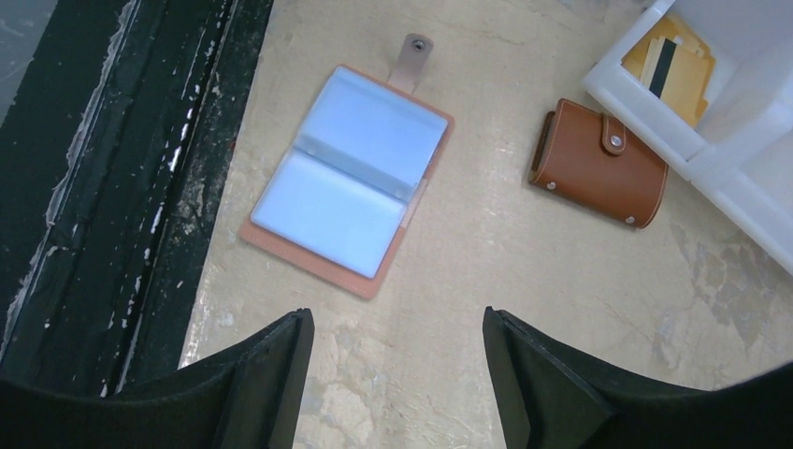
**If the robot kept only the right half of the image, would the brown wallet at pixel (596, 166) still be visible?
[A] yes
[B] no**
A

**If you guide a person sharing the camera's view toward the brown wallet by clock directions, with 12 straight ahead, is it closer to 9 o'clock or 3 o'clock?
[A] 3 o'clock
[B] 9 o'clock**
A

